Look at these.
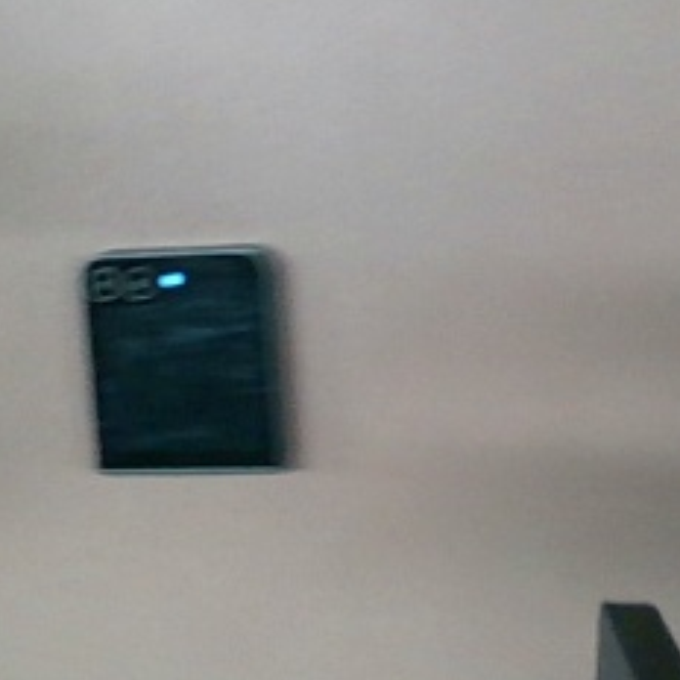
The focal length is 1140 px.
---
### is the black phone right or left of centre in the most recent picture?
left

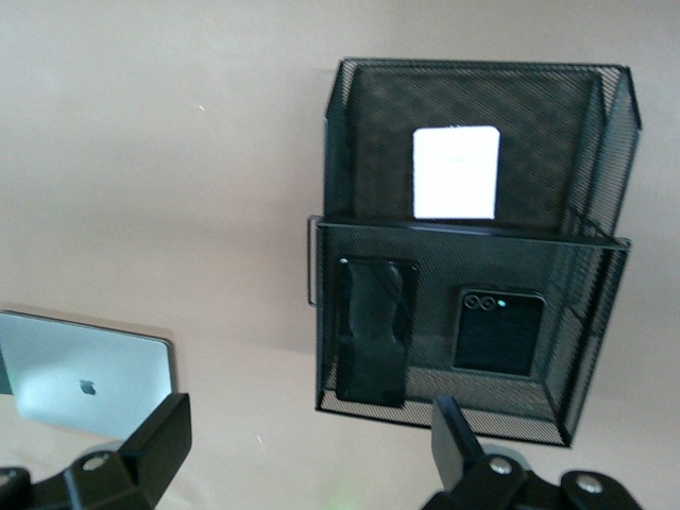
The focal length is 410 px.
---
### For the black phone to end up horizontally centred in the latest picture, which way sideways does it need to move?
left

